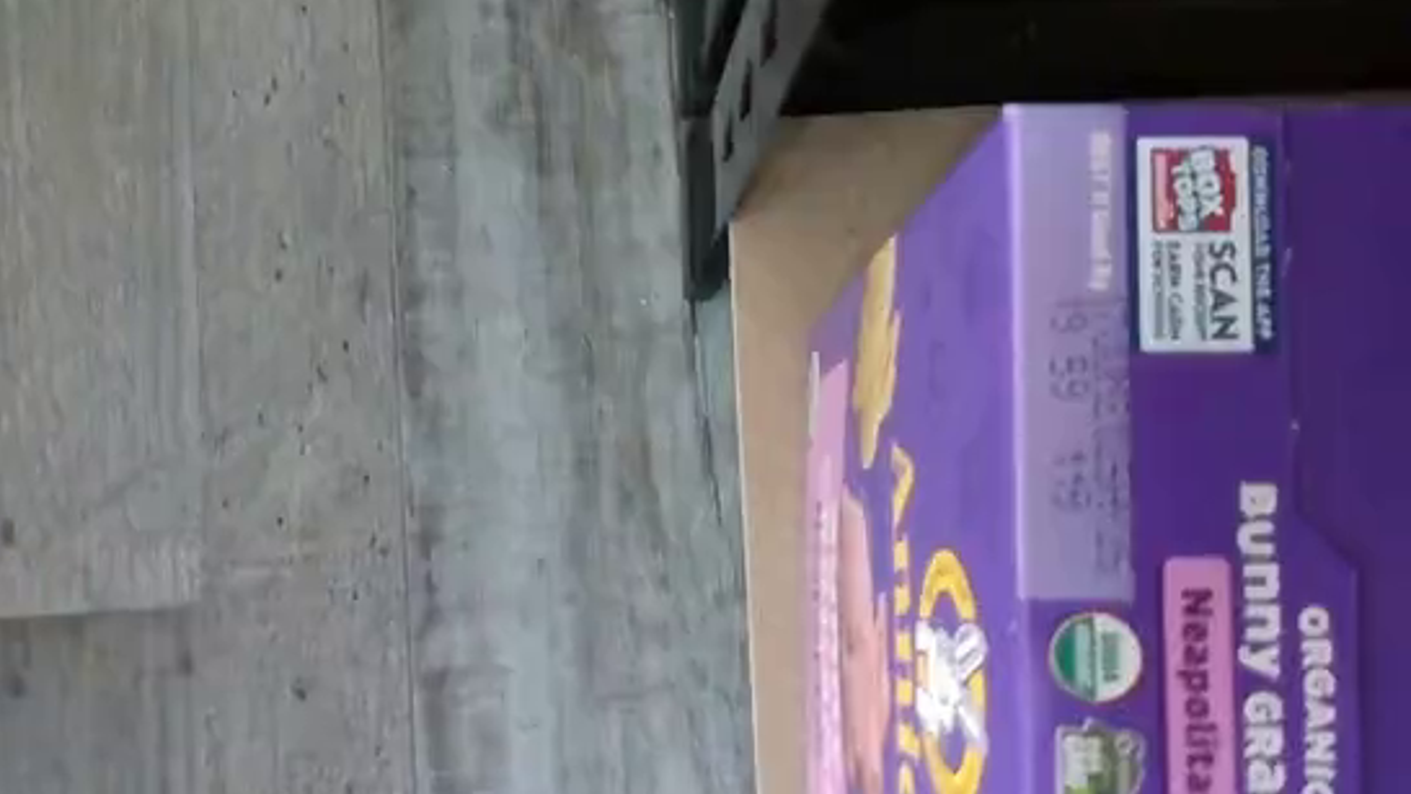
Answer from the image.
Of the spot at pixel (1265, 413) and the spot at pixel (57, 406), the spot at pixel (1265, 413) is higher.
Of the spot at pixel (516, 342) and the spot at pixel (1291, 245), the spot at pixel (516, 342) is lower.
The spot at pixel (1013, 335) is 0.272 m above the floor.
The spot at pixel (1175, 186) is 0.275 m above the floor.
